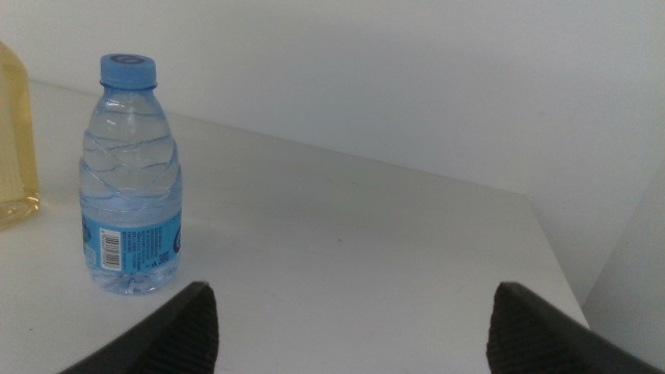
Does the bottle @ (128,165) come after or before the image centre in a left-to-right scan?
1) after 2) before
2
Sorting the bottle @ (128,165) and the blue cap @ (128,69) by pixel row counted from the top, smallest first, which ends up first in the list: the bottle @ (128,165) or the blue cap @ (128,69)?
1) the bottle 2) the blue cap
2
If you slide a sheet of paper down over the printed photo from its top edge, which of the bottle @ (128,165) or the blue cap @ (128,69) gets hidden first?
1) the blue cap 2) the bottle
1
Sweeping sideways from the photo's centre, which direction gets you to the blue cap @ (128,69) before you hit the edge, right or left?
1) right 2) left
2
